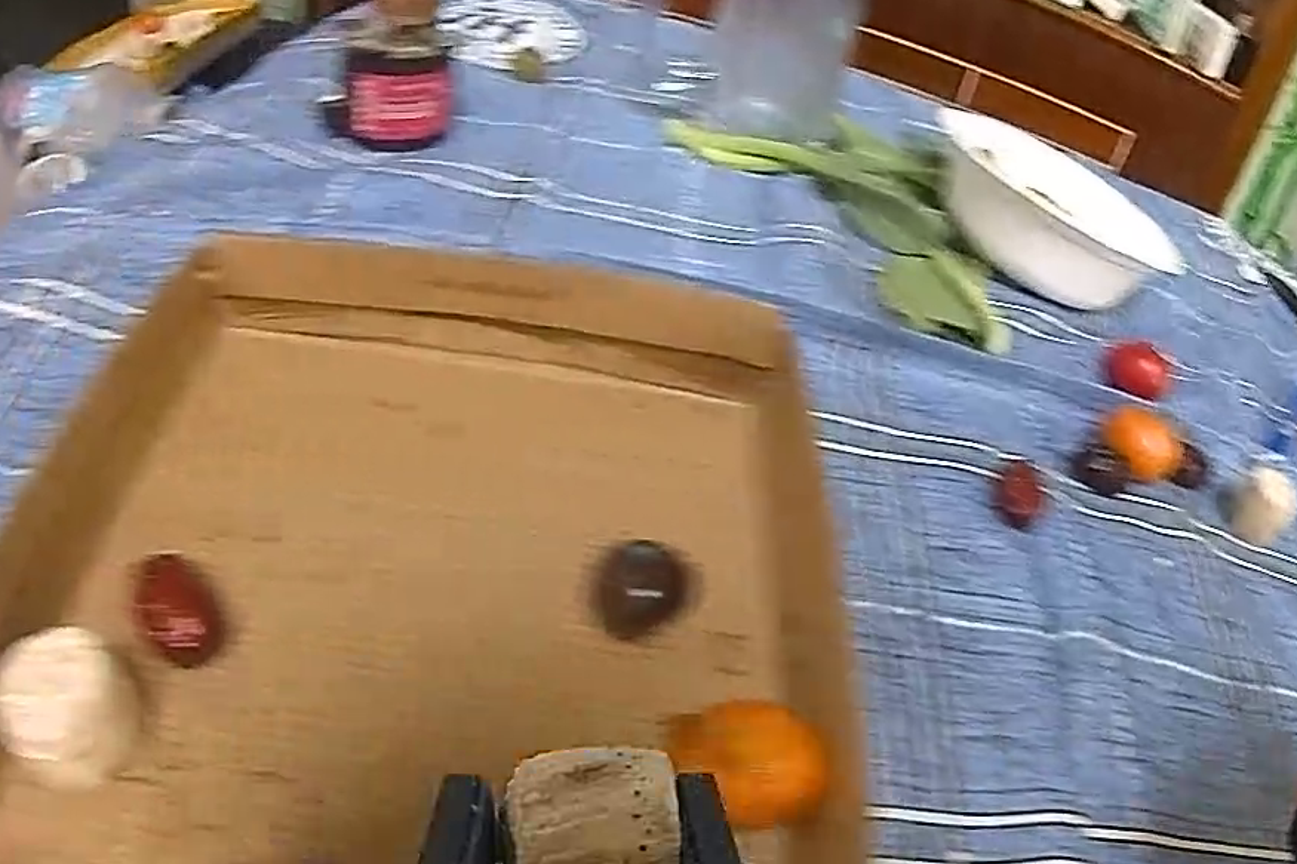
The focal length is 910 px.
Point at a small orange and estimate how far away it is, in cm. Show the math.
Position in the image: (770, 765)
Opposite edges: (747, 701), (747, 829)
Size in the image = 829 - 701 = 128 px
True size: about 2.9 cm
Depth = focal length * true size / size in the image = 910 * 2.9 / 128 = 20.6 cm
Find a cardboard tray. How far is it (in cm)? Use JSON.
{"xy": [399, 451], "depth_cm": 27.9}
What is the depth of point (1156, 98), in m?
0.778
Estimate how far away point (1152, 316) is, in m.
0.443
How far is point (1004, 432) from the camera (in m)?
0.339
